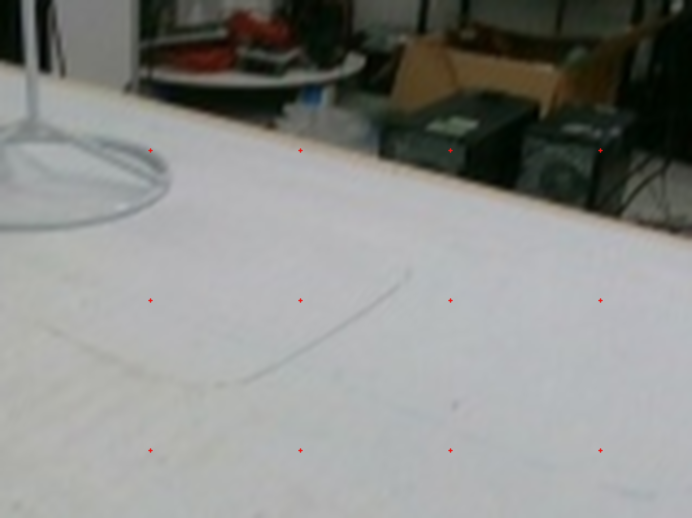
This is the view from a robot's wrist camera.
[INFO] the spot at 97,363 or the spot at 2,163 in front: spot at 97,363
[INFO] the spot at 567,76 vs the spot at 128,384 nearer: spot at 128,384
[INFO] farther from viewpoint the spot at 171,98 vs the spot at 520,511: spot at 171,98
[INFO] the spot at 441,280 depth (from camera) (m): 0.385
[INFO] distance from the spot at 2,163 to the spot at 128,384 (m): 0.235
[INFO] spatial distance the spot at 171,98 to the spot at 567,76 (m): 1.243
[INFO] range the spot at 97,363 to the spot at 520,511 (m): 0.137
